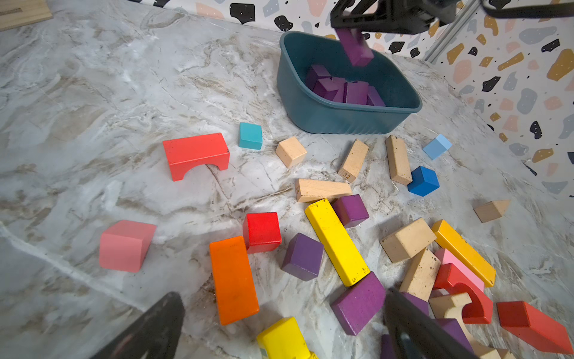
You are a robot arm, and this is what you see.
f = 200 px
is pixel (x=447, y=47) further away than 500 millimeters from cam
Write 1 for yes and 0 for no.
1
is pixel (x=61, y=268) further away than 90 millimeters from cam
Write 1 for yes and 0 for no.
1
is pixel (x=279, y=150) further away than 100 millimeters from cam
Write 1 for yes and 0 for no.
1
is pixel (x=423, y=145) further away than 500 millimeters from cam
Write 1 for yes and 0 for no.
0
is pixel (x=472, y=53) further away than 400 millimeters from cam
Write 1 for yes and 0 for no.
1
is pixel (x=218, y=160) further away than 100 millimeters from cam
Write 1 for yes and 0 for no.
1
